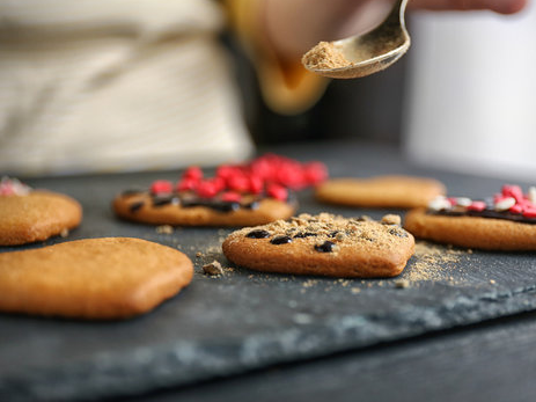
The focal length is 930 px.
Nearer to camera: the brown powder in spoon at (325,57), or point (20,277)?
Answer:
point (20,277)
Quick one: depth of point (352,248)?
Answer:
317 millimeters
What's the camera depth reading for point (287,319)?
Answer:
282 millimeters
